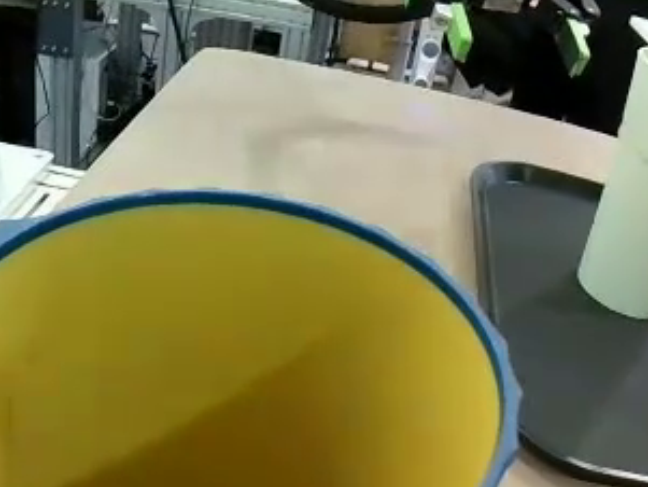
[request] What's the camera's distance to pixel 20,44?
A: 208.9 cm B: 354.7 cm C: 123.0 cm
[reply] A
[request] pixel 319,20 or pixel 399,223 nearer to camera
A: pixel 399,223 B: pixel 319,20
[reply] A
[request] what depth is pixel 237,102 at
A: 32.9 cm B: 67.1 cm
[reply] B
